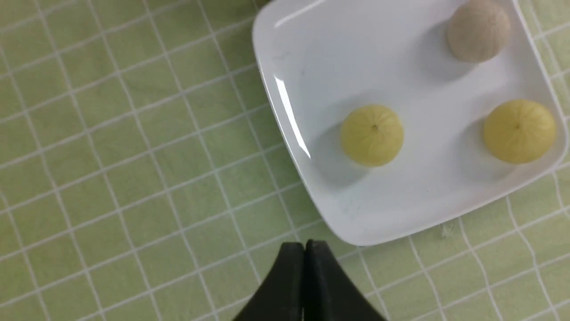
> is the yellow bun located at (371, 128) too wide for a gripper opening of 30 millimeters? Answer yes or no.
yes
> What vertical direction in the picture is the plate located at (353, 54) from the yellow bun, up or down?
up
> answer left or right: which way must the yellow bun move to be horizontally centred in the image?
left
